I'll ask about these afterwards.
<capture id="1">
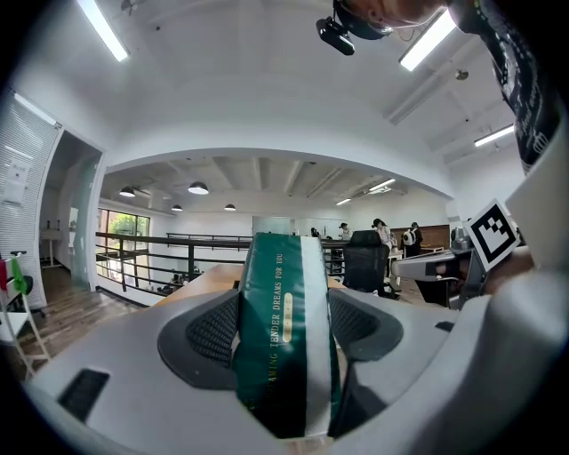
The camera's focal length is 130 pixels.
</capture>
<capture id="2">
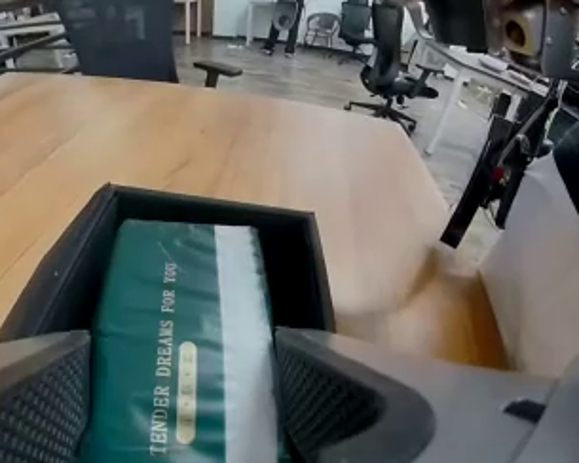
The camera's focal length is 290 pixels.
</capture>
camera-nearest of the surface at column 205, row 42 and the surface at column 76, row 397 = surface at column 76, row 397
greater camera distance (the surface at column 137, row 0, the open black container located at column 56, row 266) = surface at column 137, row 0
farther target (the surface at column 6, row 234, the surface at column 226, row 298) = surface at column 6, row 234
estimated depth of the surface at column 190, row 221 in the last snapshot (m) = 0.16
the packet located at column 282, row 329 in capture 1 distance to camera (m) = 0.07
